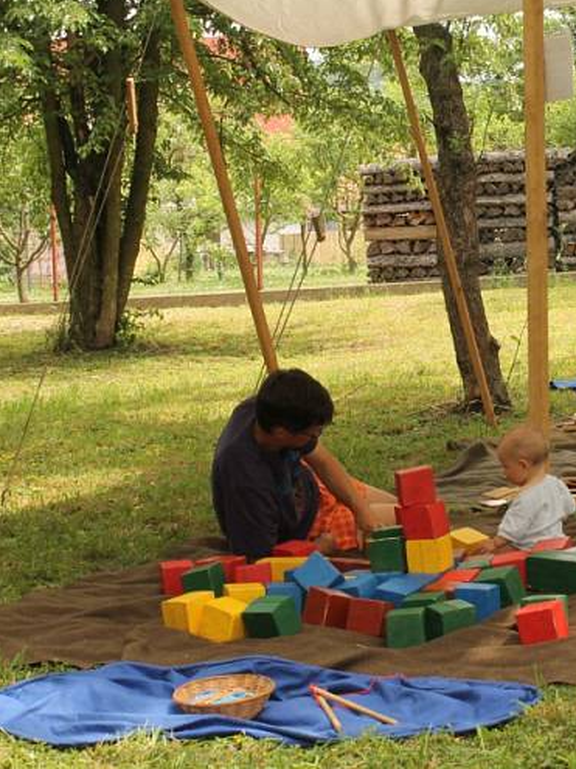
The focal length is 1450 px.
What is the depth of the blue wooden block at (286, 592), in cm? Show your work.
Edges: (267, 586), (303, 605)
True size: about 14.4 cm
Size in the image = sqrt((303 - 267)^2 + (605 - 586)^2) = 41 px
Depth = focal length * true size / size in the image = 1450 * 14.4 / 41 = 509.3 cm
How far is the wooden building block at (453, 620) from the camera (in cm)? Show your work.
Edges: (424, 618), (476, 618)
True size: about 17.3 cm
Size in the image = 476 - 424 = 52 px
Depth = focal length * true size / size in the image = 1450 * 17.3 / 52 = 482.4 cm
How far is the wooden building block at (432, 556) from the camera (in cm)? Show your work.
Edges: (405, 554), (454, 554)
True size: about 18.4 cm
Size in the image = 454 - 405 = 49 px
Depth = focal length * true size / size in the image = 1450 * 18.4 / 49 = 544.5 cm
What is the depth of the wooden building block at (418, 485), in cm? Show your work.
Edges: (395, 489), (435, 483)
True size: about 16.0 cm
Size in the image = sqrt((435 - 395)^2 + (489 - 483)^2) = 40 px
Depth = focal length * true size / size in the image = 1450 * 16.0 / 40 = 580.0 cm
